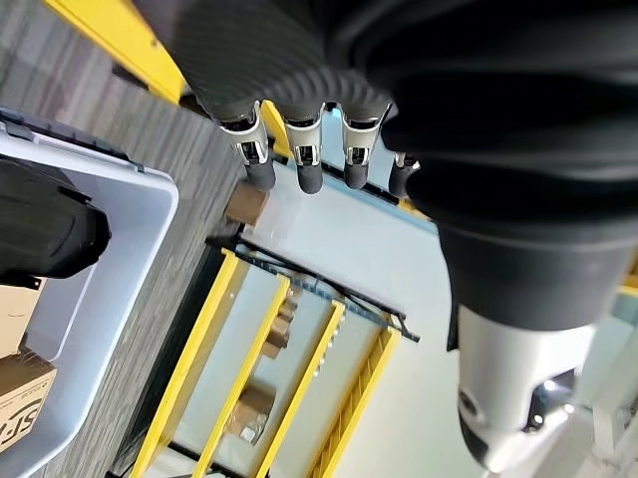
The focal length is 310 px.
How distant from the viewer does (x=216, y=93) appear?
0.103 meters

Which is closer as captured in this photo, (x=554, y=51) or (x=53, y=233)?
(x=554, y=51)

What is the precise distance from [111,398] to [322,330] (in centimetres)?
110.8

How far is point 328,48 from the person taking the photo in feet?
0.245

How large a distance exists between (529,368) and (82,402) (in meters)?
0.648

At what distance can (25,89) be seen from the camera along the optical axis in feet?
1.889

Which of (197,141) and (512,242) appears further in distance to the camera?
(197,141)

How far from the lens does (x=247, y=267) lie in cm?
189.3

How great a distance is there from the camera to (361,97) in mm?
100

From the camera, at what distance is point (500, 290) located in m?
0.075

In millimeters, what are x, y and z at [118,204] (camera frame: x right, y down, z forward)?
(-309, -79, 469)

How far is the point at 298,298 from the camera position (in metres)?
1.733

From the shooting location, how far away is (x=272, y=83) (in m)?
0.095

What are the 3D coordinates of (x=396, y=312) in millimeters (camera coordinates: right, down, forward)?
(453, 353, 1998)

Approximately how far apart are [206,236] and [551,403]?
1.682 m

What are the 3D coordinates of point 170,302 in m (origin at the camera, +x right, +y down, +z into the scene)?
(-0.780, 0.228, 1.586)

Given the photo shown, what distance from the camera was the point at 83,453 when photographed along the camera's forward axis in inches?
54.54

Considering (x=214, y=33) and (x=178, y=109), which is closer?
(x=214, y=33)

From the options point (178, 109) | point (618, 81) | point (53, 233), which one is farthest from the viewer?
point (178, 109)

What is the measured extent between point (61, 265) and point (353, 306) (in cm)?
138.7

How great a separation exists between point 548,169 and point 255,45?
7.5 centimetres

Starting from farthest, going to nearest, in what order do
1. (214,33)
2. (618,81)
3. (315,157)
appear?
(315,157) → (214,33) → (618,81)
